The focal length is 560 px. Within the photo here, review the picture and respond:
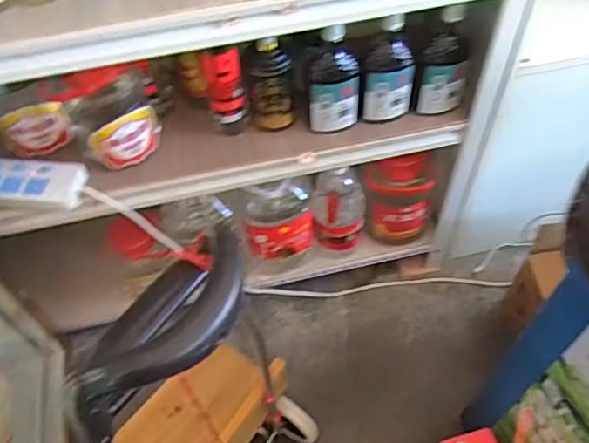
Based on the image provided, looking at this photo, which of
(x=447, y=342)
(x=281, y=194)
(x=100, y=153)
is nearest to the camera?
(x=100, y=153)

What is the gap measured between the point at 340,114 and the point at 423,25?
19.6 cm

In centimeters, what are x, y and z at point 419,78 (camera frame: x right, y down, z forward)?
(21.2, -24.2, 95.3)

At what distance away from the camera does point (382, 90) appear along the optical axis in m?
0.944

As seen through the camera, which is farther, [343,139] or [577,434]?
[343,139]

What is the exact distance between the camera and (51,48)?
2.388ft

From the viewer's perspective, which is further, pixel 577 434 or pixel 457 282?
pixel 457 282

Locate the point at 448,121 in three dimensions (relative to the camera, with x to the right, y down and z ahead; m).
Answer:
(0.281, -0.182, 1.027)

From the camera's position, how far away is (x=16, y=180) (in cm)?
94.2

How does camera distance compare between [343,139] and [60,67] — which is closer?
[60,67]

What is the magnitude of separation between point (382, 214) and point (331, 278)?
223 mm

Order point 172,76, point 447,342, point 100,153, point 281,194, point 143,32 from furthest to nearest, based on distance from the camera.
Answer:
point 447,342 > point 281,194 > point 172,76 > point 100,153 > point 143,32

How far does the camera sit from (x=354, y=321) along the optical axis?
4.393 feet

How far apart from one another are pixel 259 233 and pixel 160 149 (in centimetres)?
28.5

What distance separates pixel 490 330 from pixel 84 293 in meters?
0.985

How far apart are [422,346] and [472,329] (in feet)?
0.443

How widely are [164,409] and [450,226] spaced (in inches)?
28.69

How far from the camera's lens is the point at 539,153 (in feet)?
4.228

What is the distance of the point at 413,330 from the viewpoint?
132.7 cm

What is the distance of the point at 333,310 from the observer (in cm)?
136.5

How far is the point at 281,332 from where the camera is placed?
1.339 metres

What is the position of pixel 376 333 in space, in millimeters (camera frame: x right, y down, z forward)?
(193, 263, 1320)

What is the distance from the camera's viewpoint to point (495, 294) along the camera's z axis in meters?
1.382
